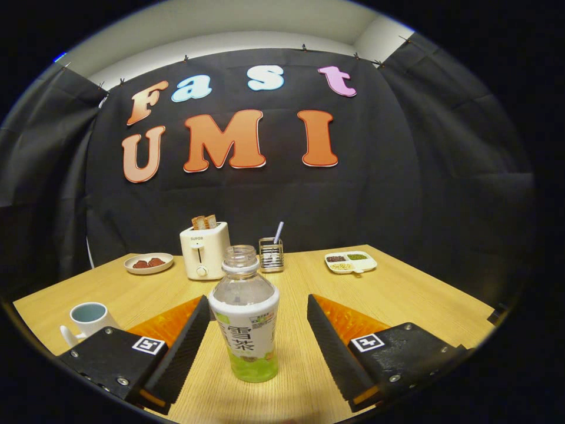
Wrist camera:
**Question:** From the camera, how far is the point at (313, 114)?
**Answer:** 71.0 cm.

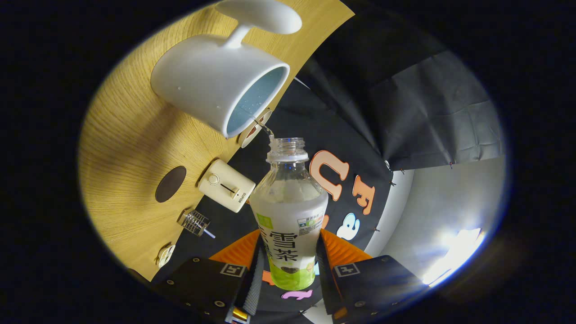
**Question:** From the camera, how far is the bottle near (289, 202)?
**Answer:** 8.7 cm.

